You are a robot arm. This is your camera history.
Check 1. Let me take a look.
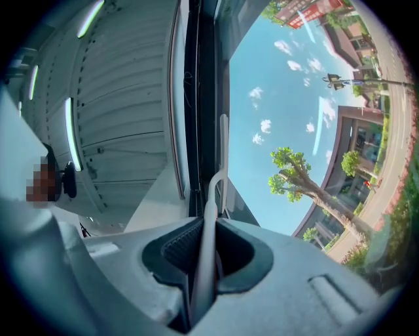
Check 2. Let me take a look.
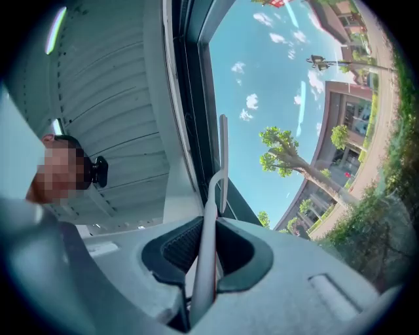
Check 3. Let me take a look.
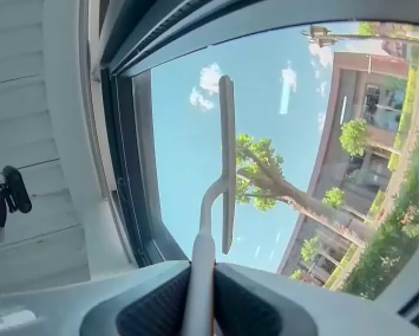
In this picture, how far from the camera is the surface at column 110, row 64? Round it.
Depth: 44 centimeters.
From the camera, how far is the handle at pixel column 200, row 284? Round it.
Around 9 centimeters.
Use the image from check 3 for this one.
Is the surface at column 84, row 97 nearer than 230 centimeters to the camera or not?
Yes.
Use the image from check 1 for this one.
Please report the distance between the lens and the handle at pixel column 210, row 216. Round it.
Roughly 11 centimeters.
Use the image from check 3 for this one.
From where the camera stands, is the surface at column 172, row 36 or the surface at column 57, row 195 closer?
The surface at column 172, row 36 is nearer.
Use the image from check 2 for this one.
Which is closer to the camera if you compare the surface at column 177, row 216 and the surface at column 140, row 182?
The surface at column 177, row 216 is nearer.
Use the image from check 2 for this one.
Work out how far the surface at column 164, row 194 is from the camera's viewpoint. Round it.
Depth: 177 centimeters.
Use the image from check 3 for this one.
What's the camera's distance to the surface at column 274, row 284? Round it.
I'd say 7 centimeters.
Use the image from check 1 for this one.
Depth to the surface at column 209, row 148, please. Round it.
34 centimeters from the camera.
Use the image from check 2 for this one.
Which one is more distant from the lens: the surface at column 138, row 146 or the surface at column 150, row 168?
The surface at column 150, row 168, I'd say.
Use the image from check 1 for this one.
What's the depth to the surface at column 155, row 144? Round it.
Roughly 120 centimeters from the viewpoint.
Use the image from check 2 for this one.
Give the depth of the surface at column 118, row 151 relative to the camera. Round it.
Its depth is about 118 centimeters.
